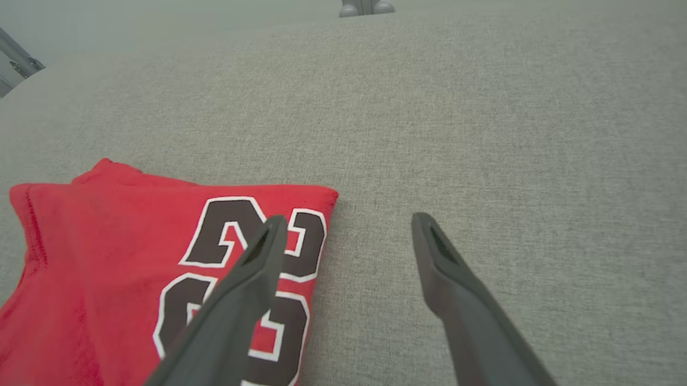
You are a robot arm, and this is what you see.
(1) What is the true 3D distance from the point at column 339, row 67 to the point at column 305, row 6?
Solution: roughly 43.7 cm
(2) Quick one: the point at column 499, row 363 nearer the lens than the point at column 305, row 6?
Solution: yep
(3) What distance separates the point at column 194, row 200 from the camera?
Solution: roughly 19.0 cm
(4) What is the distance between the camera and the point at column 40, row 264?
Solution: roughly 18.8 cm
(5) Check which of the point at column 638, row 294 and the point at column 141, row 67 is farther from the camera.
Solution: the point at column 141, row 67
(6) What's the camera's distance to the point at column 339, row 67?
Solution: roughly 28.1 cm
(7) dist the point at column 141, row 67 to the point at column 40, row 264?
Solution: roughly 26.9 cm
